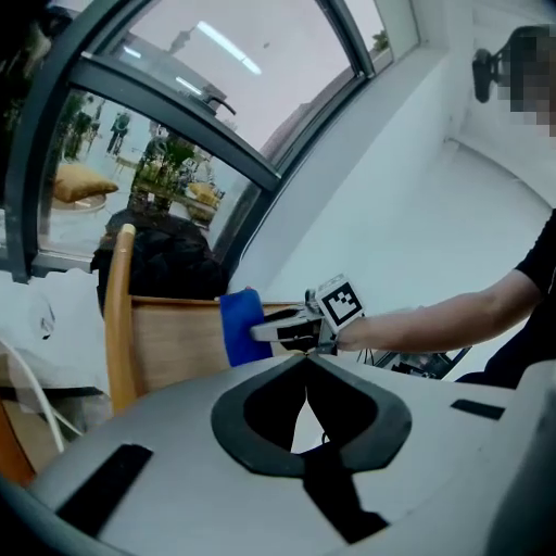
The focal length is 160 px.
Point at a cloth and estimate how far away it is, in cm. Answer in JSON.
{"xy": [237, 325], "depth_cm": 26.0}
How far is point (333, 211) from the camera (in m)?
0.631
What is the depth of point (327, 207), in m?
0.587
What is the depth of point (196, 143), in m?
0.396
